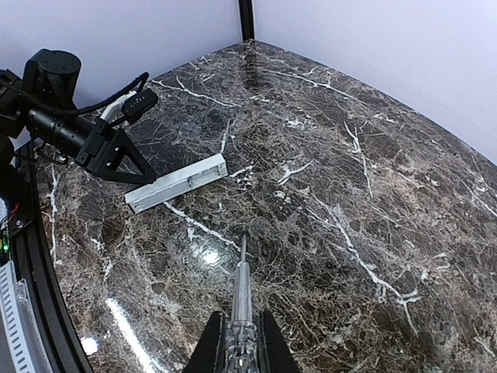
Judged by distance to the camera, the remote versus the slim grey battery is farther.
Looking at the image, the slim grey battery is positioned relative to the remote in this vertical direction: down.
